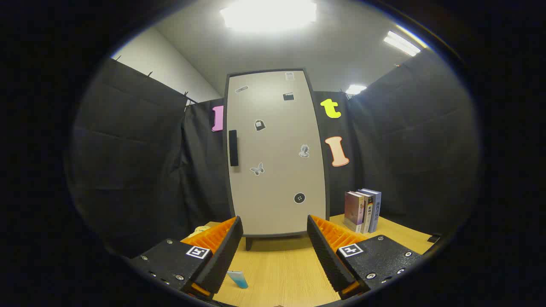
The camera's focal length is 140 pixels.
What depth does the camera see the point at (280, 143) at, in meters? 0.478m
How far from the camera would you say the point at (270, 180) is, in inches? 18.4in
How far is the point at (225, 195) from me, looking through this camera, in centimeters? 117.5cm
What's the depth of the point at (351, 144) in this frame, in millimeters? 1172mm
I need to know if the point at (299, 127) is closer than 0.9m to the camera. yes
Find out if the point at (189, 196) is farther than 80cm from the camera yes
